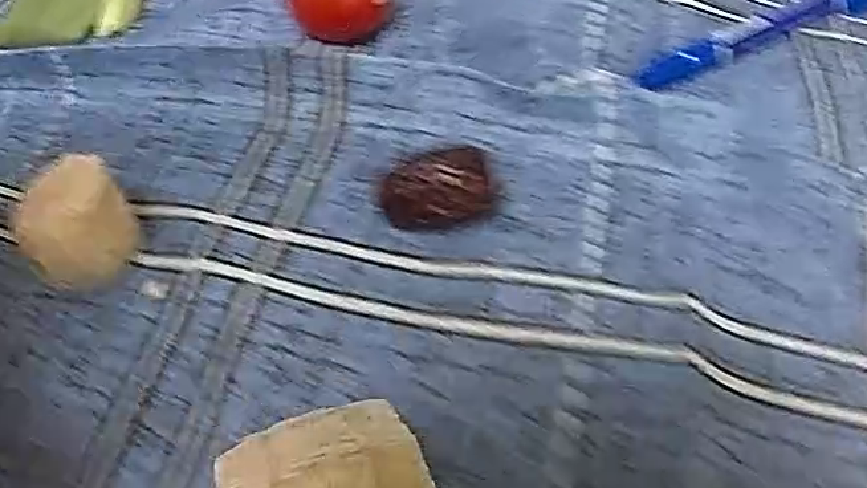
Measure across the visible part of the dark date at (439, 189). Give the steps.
True size ≈ 2.6 cm
Edges: (380, 206), (491, 175)
Apparent size = sqrt((491 - 380)^2 + (206 - 175)^2) = 115 px
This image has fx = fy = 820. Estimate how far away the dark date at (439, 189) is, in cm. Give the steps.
Depth = focal length * true size / apparent size = 820 * 2.6 / 115 = 18.5 cm
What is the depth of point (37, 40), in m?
0.26
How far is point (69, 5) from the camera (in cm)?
26.9
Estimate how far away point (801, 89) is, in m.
0.20
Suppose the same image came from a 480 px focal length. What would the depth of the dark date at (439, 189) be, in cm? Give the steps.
Depth = focal length * true size / apparent size = 480 * 2.6 / 115 = 10.9 cm
